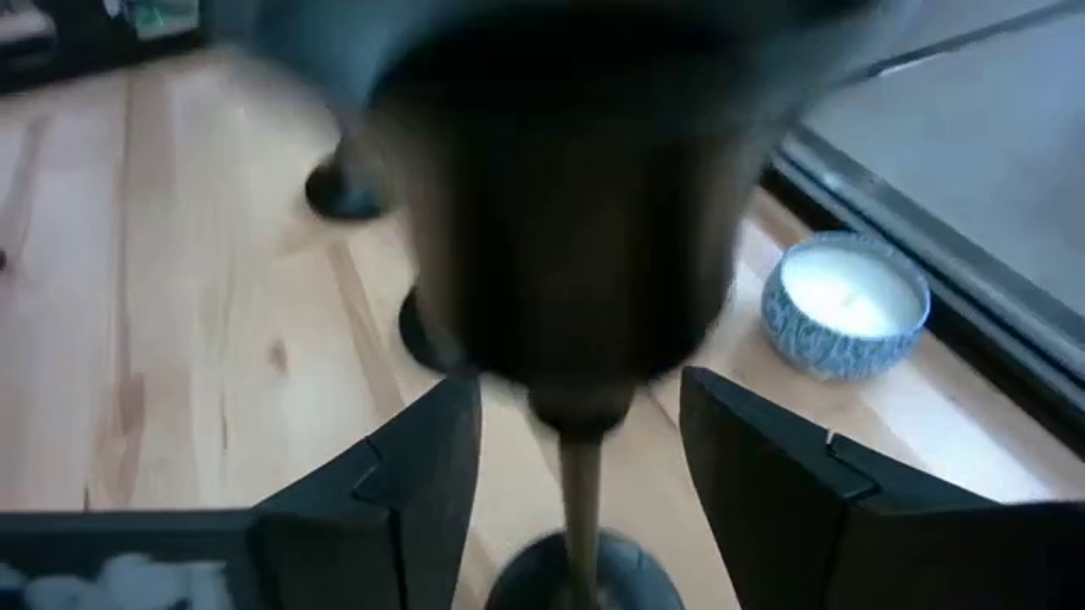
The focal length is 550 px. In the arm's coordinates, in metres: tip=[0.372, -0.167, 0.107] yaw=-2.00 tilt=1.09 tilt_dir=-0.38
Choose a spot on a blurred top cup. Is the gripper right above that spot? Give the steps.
Blurred top cup: at (568, 187)
Spot straight below the gripper: (601, 570)
Offset right in the image ≈ -0.002 m
Offset up in the image ≈ -0.011 m, ignoring height (the point only appears above the landing spot because of the viewpoint)
Image right, in the arm's axes = (cos(yaw), sin(yaw)) = (cos(-2.00), sin(-2.00)) = (-0.416, -0.909)
Image up, in the arm's axes = (-sin(yaw), cos(yaw)) = (0.909, -0.416)
Move = offset right × image right + offset up × image up = -0.002 × (-0.416, -0.909) + (-0.011) × (0.909, -0.416) = (-0.009, 0.006) m
New position = tip + move = (0.372, -0.167) + (-0.009, 0.006) = (0.363, -0.161) m
Length of the move = √((-0.009)² + 0.006²) = 0.011 m
Lined up (within 0.02 m)? 0.011 < 0.02, so yes
